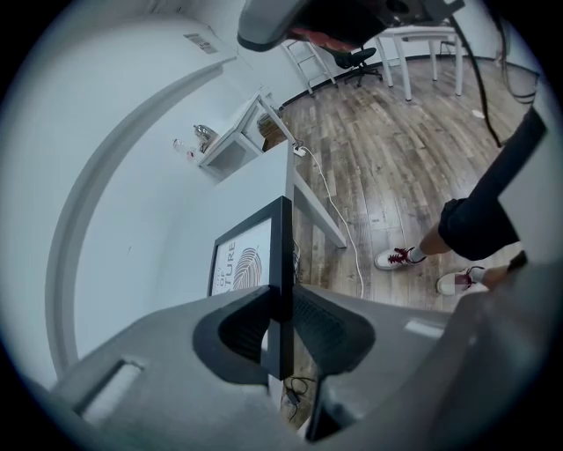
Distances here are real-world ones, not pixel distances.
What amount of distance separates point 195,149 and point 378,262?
161.5 cm

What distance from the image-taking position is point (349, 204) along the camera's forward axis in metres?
0.885

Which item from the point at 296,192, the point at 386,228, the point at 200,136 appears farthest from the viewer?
the point at 200,136

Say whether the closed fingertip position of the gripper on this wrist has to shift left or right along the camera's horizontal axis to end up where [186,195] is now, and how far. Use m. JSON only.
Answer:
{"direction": "left", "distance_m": 0.795}

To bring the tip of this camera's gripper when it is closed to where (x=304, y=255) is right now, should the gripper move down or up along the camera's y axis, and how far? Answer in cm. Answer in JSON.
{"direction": "down", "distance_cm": 19.0}

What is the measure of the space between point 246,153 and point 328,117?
45.18 inches

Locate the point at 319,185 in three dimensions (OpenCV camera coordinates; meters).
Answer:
(0.321, -0.323, 1.100)

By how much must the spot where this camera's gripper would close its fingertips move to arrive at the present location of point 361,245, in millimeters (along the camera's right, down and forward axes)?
(486, 87, 639)

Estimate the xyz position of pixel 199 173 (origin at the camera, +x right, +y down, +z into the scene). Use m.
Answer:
(-0.749, -0.448, 1.040)

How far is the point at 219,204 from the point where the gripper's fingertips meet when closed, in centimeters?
28.3

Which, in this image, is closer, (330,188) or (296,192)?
(296,192)

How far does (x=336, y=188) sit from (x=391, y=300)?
2.797ft

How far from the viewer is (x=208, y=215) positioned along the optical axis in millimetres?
336

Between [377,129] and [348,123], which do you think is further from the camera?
[348,123]

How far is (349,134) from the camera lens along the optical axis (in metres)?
1.086

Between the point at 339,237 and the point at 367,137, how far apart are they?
1.009 metres

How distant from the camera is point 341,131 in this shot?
1.157m

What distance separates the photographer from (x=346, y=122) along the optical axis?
3.829 ft

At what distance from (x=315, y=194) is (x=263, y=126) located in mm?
1517

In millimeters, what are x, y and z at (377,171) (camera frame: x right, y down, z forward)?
(701, -380, 819)

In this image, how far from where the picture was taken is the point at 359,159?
0.942 metres

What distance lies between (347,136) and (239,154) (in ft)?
3.972

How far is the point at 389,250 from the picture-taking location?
0.623 metres

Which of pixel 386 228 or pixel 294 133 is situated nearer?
pixel 386 228

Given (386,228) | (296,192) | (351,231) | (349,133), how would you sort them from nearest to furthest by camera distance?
(296,192)
(386,228)
(351,231)
(349,133)

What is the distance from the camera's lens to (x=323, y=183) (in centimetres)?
108.3

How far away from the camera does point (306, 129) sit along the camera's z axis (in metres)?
1.529
